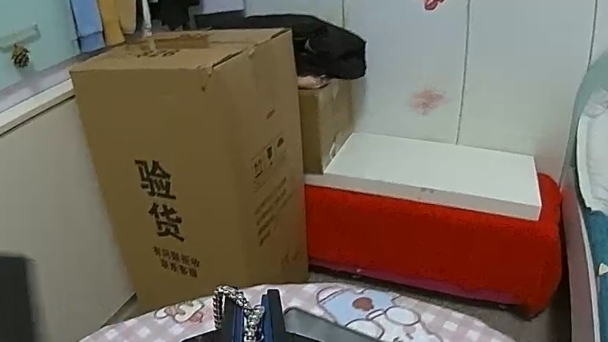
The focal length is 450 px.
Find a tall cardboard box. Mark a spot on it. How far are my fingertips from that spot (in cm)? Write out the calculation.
Where the fingertips would meet: at (252, 313), depth ~ 12.9 cm
Tall cardboard box: at (191, 126), depth ~ 87.0 cm
Forward = object depth - fingertip depth = 87.0 - 12.9 = 74.1 cm
Right of the fingertips ~ -11.2 cm
Down from the fingertips ~ -16.2 cm
Straight-line distance = sqrt(forward**2 + right**2 + down**2) = sqrt(74.1**2 + (-11.2)**2 + (-16.2)**2) = 76.7 cm
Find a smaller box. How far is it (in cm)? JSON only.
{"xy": [328, 106], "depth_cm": 121.1}
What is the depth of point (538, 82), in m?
1.091
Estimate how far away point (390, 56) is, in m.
1.294
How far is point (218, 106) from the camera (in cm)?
81.6
